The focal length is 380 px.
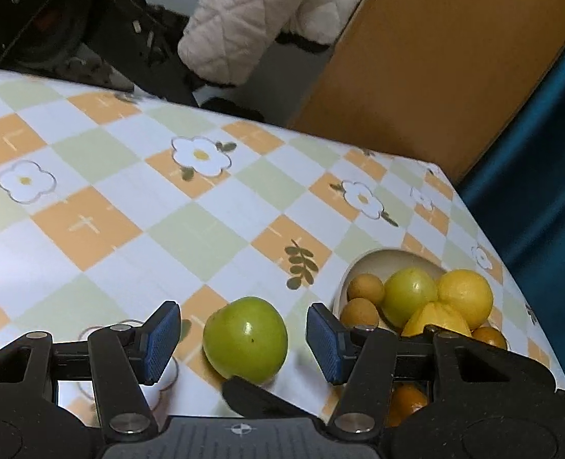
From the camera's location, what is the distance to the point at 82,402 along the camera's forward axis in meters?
0.155

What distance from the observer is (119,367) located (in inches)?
3.11

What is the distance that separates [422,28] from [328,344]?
0.532 meters

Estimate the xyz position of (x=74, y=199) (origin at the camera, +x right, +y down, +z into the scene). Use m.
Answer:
(-0.140, -0.020, 0.231)

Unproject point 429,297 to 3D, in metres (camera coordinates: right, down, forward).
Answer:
(0.111, 0.051, 0.271)

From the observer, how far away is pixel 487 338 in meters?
0.277

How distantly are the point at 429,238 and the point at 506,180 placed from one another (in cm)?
29.1

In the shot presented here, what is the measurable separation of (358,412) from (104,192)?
237mm

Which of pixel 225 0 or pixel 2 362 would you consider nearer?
pixel 2 362

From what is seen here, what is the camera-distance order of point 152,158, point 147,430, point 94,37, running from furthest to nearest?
point 94,37, point 152,158, point 147,430

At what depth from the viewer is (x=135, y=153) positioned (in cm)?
29.0

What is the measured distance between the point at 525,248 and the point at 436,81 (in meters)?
0.317

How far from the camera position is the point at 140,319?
0.665 feet

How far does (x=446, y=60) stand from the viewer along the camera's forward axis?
50.8 centimetres

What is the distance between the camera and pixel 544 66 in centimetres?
47.1

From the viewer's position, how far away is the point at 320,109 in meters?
0.606

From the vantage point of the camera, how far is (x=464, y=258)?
0.433 m

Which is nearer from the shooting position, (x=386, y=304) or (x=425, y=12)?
(x=386, y=304)

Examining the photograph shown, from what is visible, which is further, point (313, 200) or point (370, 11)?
point (370, 11)

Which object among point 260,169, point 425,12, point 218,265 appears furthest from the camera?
point 425,12

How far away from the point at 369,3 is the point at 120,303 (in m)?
0.518

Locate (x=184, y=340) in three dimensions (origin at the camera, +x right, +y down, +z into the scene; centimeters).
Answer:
(-5.5, 6.4, 20.8)

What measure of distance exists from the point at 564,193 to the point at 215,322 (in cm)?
59.2
